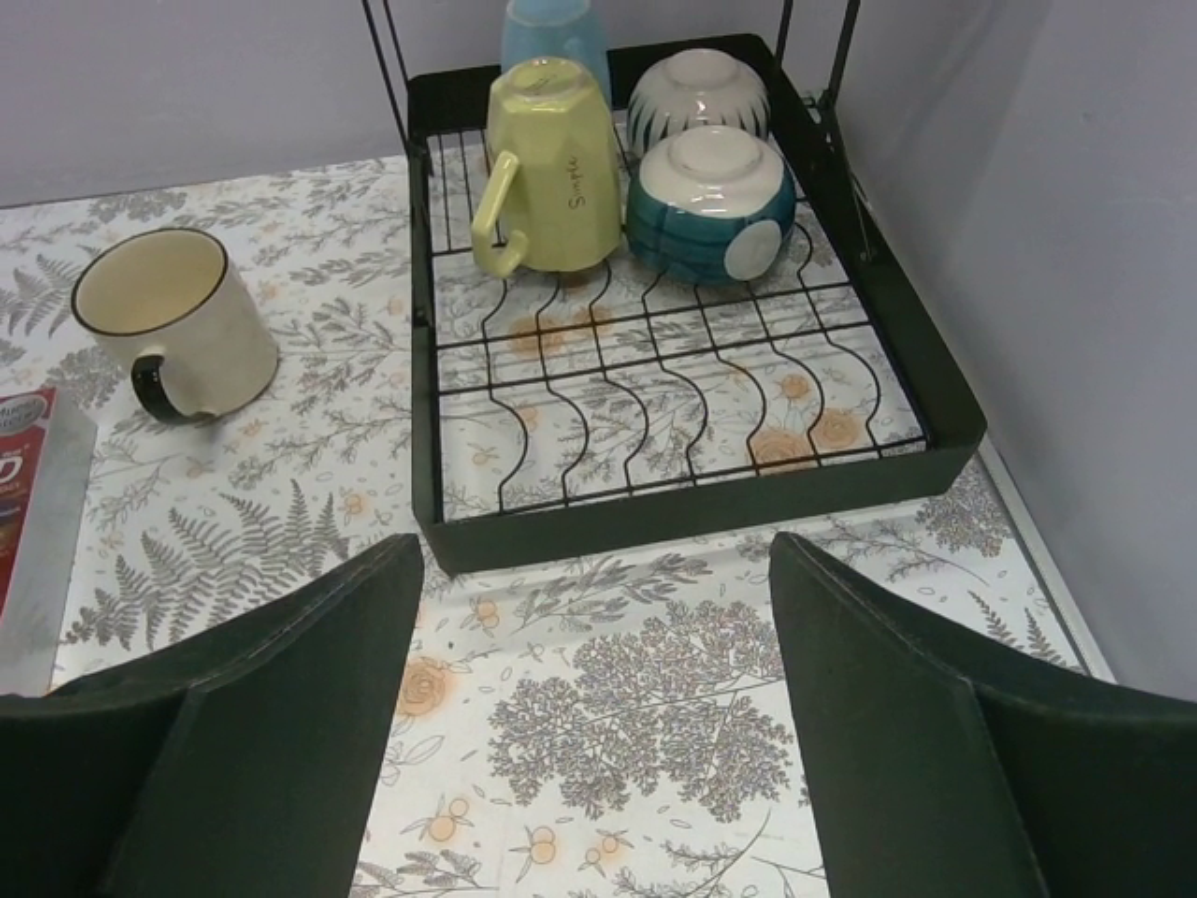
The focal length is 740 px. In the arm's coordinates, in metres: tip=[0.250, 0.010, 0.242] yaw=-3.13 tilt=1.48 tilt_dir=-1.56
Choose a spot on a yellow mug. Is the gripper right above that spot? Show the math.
Yellow mug: pixel (550, 139)
Spot straight below the gripper: (622, 783)
Gap right in the image: about -0.032 m
Gap up in the image: about 0.322 m
Image right, in the arm's axes = (cos(yaw), sin(yaw)) = (cos(-3.13), sin(-3.13)) = (-1.000, -0.012)
Image up, in the arm's axes = (-sin(yaw), cos(yaw)) = (0.012, -1.000)
Move = gap right * image right + gap up * image up = -0.032 * (-1.000, -0.012) + 0.322 * (0.012, -1.000) = (0.036, -0.322) m
Target = tip + move = (0.250, 0.010) + (0.036, -0.322) = (0.286, -0.312) m
Distance to move = sqrt(0.036^2 + (-0.322)^2) = 0.324 m
Lined up (within 0.02 m)? 0.324 >= 0.02, so no
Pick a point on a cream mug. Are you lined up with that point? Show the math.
Cream mug: pixel (163, 300)
Spot straight below the gripper: (622, 783)
Gap right in the image: about -0.279 m
Gap up in the image: about 0.269 m
Image right, in the arm's axes = (cos(yaw), sin(yaw)) = (cos(-3.13), sin(-3.13)) = (-1.000, -0.012)
Image up, in the arm's axes = (-sin(yaw), cos(yaw)) = (0.012, -1.000)
Move = gap right * image right + gap up * image up = -0.279 * (-1.000, -0.012) + 0.269 * (0.012, -1.000) = (0.282, -0.266) m
Target = tip + move = (0.250, 0.010) + (0.282, -0.266) = (0.532, -0.256) m
Distance to move = sqrt(0.282^2 + (-0.266)^2) = 0.388 m
Lined up (within 0.02 m)? 0.388 >= 0.02, so no
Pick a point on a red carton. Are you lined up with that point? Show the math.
Red carton: pixel (47, 438)
Spot straight below the gripper: (622, 783)
Gap right in the image: about -0.329 m
Gap up in the image: about 0.179 m
Image right, in the arm's axes = (cos(yaw), sin(yaw)) = (cos(-3.13), sin(-3.13)) = (-1.000, -0.012)
Image up, in the arm's axes = (-sin(yaw), cos(yaw)) = (0.012, -1.000)
Move = gap right * image right + gap up * image up = -0.329 * (-1.000, -0.012) + 0.179 * (0.012, -1.000) = (0.331, -0.175) m
Target = tip + move = (0.250, 0.010) + (0.331, -0.175) = (0.581, -0.165) m
Distance to move = sqrt(0.331^2 + (-0.175)^2) = 0.374 m
Lined up (within 0.02 m)? 0.374 >= 0.02, so no
